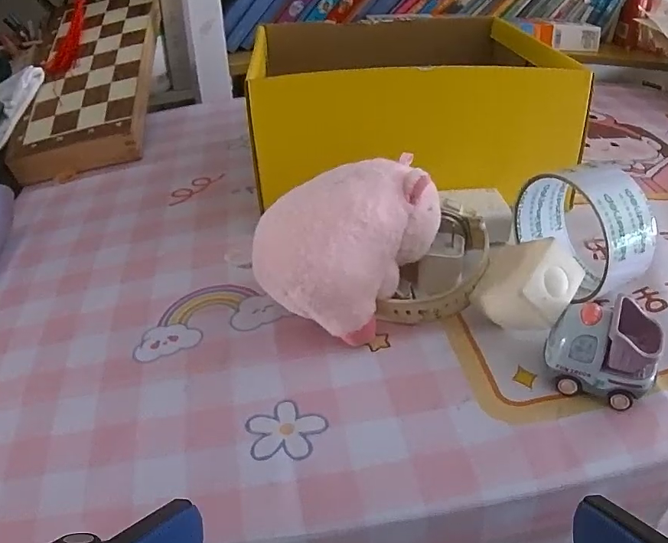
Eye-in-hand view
Where along the depth axis is the point at (391, 195), counting from the camera? Give it in millimetres. No need to be exact. Say it as you would aloud.
Answer:
Two hundred ninety-six millimetres.
Where along the depth axis is the point at (334, 493), counting from the camera? Give it in millimetres. No need to be exact. Say it as you would aloud.
Answer:
Two hundred thirty-nine millimetres.
Where along the depth axis is the point at (93, 96), counting from the camera? Give it in millimetres. No need to be exact. Say it as you would aloud.
Answer:
Five hundred fifty-five millimetres.
Where along the depth axis is the point at (531, 395), counting from the camera? Give it in millimetres. No need to be exact. Say it as you would aloud.
Answer:
Two hundred seventy-six millimetres.
Where along the depth axis is the point at (96, 151), counting from the camera? Give it in millimetres. No need to be exact. Say it as you would aloud.
Answer:
Five hundred forty-one millimetres.
